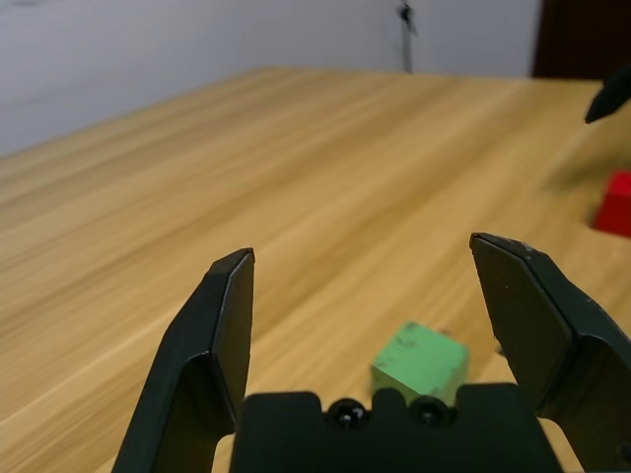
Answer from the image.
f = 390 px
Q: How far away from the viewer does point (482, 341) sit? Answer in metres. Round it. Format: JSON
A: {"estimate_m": 0.26}
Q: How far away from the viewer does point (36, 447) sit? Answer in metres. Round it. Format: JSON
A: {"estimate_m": 0.23}
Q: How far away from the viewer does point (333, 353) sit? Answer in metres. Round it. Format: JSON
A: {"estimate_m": 0.27}
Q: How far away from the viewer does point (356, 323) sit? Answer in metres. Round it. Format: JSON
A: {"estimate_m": 0.29}
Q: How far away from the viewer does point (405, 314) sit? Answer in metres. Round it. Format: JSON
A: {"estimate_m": 0.29}
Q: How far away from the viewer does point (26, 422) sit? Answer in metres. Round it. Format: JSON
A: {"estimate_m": 0.24}
